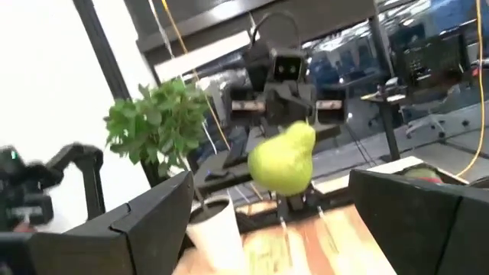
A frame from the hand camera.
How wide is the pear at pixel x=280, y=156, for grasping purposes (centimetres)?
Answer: 7.5 centimetres
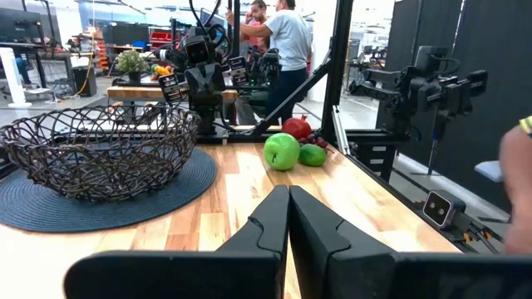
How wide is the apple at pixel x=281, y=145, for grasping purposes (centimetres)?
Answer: 7.7 centimetres
